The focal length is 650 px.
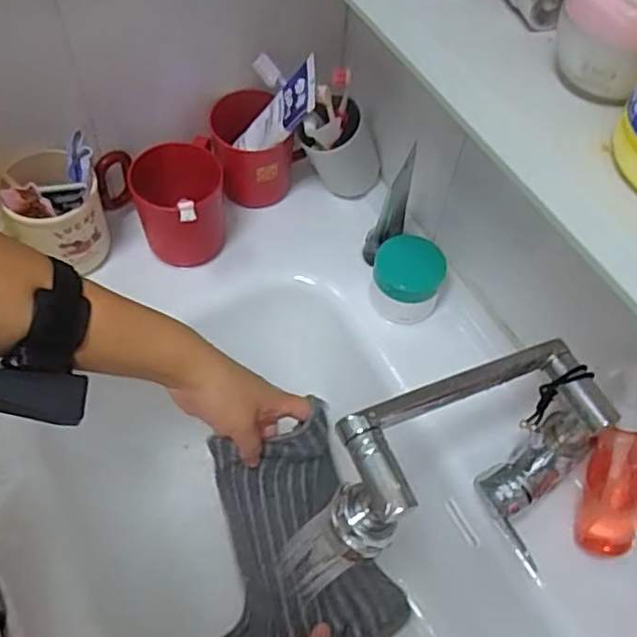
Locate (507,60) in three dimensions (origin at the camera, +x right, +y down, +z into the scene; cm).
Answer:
(10.9, -14.9, 37.1)

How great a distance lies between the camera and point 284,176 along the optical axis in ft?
2.278

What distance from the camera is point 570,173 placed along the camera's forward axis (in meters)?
0.330

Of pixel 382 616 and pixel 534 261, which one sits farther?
pixel 534 261

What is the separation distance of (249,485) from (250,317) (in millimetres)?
194

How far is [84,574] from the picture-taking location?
560mm

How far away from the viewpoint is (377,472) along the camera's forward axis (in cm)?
40.2

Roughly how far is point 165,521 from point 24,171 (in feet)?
1.175

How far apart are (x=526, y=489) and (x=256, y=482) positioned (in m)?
0.220

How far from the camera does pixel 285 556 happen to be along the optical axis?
0.510 metres

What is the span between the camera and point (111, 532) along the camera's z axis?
23.38 inches

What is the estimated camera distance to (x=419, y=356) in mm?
641

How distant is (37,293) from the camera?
0.425 m

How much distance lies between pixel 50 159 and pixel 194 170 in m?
0.134

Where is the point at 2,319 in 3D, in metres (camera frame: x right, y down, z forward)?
(-0.201, 0.001, 0.416)

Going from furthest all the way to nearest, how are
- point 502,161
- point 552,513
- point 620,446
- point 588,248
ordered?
point 552,513 > point 620,446 > point 502,161 > point 588,248

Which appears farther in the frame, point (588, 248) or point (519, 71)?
point (519, 71)

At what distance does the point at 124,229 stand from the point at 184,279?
0.269 feet

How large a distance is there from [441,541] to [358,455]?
26.0 centimetres

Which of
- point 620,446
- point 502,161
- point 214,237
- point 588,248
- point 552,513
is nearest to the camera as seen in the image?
point 588,248

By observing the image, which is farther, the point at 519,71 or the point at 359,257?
the point at 359,257

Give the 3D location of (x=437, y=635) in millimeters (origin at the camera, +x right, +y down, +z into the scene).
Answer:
(111, 293, 602)

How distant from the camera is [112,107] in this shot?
1.949ft
